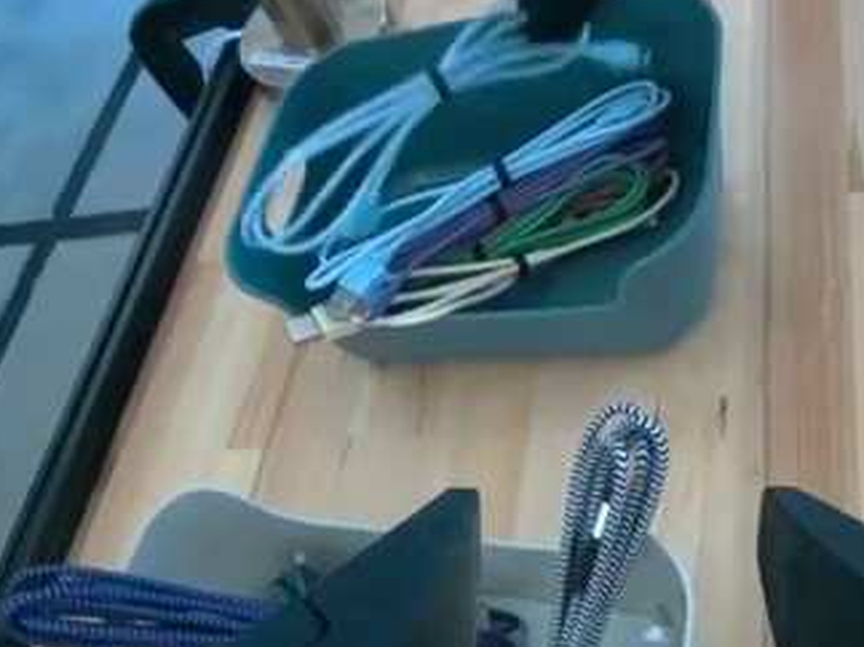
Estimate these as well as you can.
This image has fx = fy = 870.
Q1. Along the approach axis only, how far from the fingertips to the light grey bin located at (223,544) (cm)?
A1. Along where the gripper points, the separation between its tips and the light grey bin located at (223,544) is 18.2 cm.

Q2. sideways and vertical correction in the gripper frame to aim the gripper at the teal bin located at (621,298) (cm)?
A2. To line the gripper up with the teal bin located at (621,298) in its own frame, it should move 1.6 cm to the right and 2.2 cm down.

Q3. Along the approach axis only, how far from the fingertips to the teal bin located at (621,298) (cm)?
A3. Along where the gripper points, the separation between its tips and the teal bin located at (621,298) is 20.4 cm.

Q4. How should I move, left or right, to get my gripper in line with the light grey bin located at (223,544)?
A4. With the gripper as reference, the light grey bin located at (223,544) sits to the left.

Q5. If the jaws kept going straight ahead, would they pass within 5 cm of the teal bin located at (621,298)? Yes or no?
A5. yes

